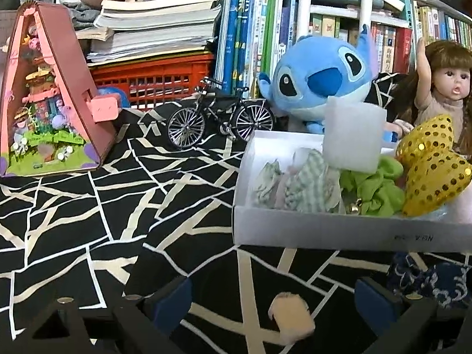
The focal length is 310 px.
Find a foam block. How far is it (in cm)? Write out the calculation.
Pixel: (354, 137)
Endpoints: (348, 170), (358, 102)
Size in pixels = sqrt((358 - 348)^2 + (170 - 102)^2) = 69 px
True size: about 6.2 cm
Depth = focal length * true size / size in pixels = 310 * 6.2 / 69 = 27.9 cm
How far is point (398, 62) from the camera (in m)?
0.518
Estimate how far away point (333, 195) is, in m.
0.266
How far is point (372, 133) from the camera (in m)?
0.261
